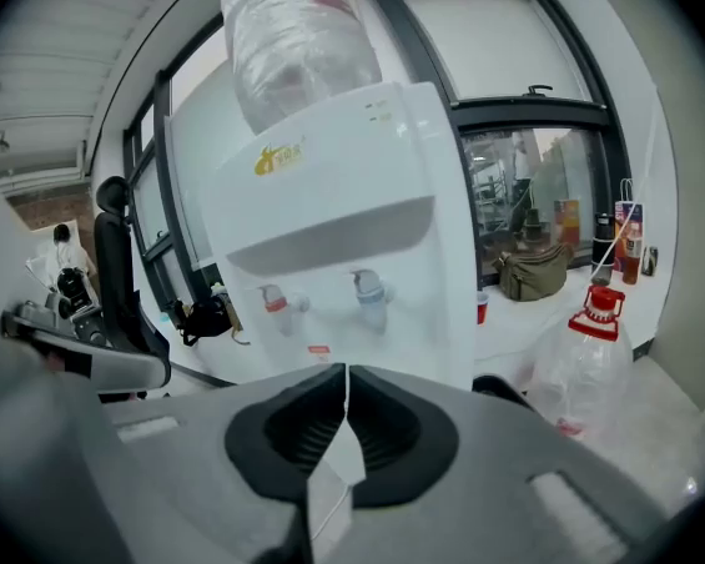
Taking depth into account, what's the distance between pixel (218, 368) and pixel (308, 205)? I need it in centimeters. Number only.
89.9
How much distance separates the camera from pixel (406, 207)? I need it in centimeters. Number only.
14.5
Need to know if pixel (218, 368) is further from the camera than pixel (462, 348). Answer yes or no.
yes
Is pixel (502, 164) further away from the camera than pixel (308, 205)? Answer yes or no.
yes
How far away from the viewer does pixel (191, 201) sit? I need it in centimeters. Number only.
98.2
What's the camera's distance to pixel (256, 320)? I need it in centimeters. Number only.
24.7
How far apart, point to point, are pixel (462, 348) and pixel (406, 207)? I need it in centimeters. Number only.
15.1
